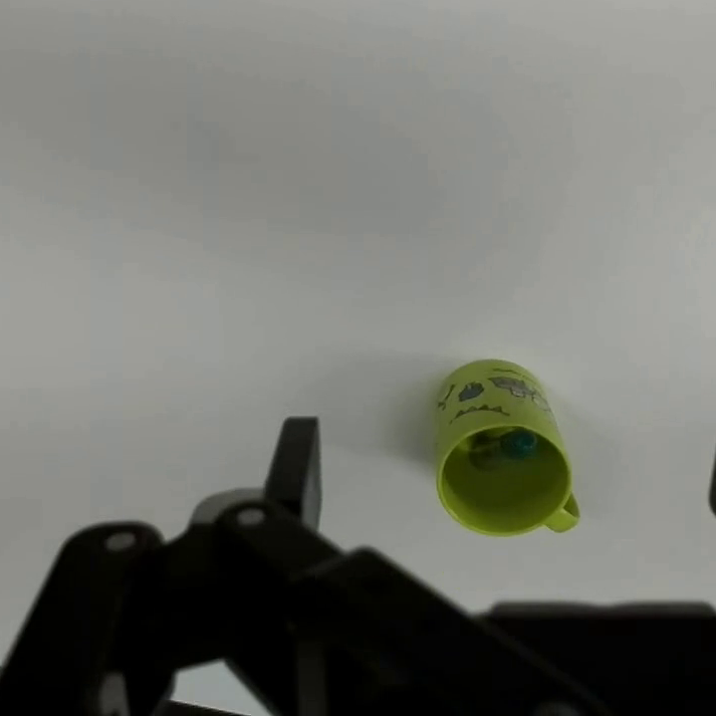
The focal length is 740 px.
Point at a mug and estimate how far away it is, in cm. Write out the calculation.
Pixel: (497, 456)
Edges: (497, 359), (510, 535)
Size in pixels = sqrt((510 - 497)^2 + (535 - 359)^2) = 176 px
True size ≈ 12.0 cm
Distance = focal length * true size / size in pixels = 740 * 12.0 / 176 = 50.5 cm
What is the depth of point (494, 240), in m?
0.491
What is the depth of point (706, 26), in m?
0.430
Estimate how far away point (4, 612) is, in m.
0.659
